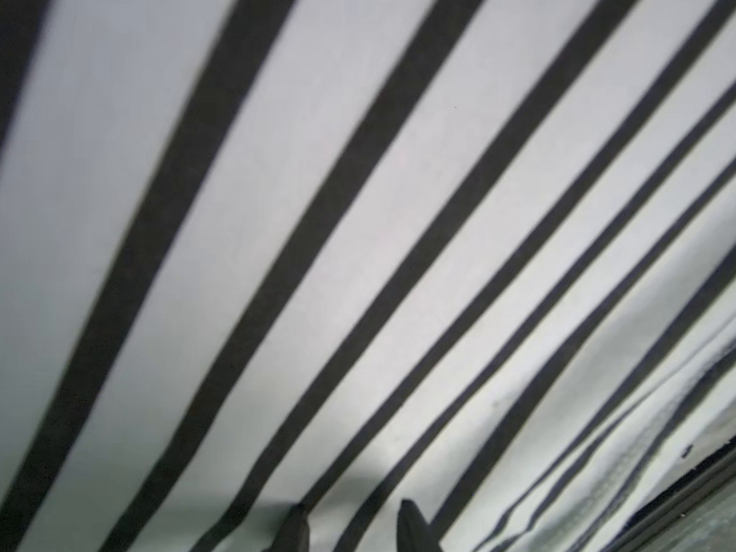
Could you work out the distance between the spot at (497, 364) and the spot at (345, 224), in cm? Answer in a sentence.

The direct distance between the spot at (497, 364) and the spot at (345, 224) works out to 5 cm.

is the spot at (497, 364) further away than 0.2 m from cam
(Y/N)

N

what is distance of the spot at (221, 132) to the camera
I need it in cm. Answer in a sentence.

Relative to the camera, the spot at (221, 132) sits at a depth of 5 cm.

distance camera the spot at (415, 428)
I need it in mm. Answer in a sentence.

Along the camera's viewing axis, the spot at (415, 428) is 89 mm out.

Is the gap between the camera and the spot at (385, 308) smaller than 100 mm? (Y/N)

Y

